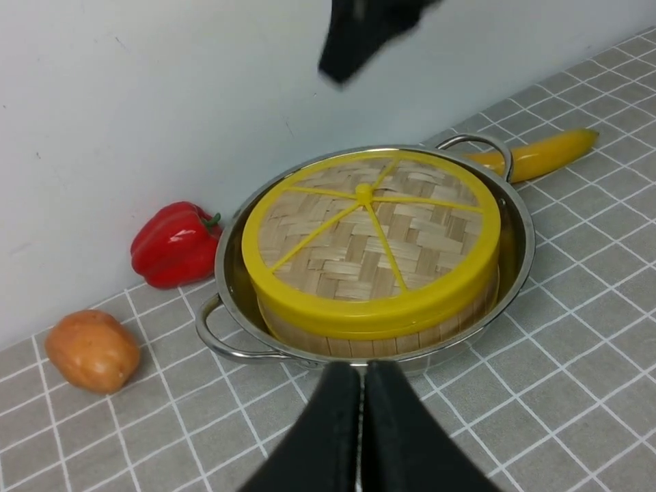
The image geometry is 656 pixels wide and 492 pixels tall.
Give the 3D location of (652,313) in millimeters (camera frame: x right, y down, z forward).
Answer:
(275, 57, 518)

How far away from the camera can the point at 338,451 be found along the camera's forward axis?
0.082 meters

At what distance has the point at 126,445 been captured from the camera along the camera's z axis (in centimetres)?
50.3

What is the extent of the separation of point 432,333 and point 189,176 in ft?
0.992

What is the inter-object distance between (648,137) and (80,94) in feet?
1.963

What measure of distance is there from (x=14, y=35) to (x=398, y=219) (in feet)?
1.060

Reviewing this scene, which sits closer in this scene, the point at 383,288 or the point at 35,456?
the point at 383,288

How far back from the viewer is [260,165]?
65.8 cm

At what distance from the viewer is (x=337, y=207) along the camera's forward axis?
513 millimetres

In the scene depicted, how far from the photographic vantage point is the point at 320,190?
1.769 feet

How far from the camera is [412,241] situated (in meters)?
0.473

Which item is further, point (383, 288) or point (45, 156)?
point (45, 156)

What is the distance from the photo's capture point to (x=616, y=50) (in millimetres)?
856

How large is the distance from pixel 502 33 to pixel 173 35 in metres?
0.406

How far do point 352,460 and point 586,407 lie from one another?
43.4 cm

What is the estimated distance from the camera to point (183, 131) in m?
0.592

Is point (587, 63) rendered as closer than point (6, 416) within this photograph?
No

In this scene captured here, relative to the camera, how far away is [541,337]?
0.516m

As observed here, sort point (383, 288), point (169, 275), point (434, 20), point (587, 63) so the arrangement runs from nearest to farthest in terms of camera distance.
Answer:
point (383, 288) → point (169, 275) → point (434, 20) → point (587, 63)

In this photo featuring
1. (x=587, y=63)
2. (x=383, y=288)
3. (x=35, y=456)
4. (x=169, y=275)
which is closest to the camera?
(x=383, y=288)

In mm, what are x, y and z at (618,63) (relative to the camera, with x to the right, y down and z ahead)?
(395, -248, 833)

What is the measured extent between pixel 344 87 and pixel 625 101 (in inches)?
14.39

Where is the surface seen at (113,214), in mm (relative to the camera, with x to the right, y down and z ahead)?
(-204, -30, 599)
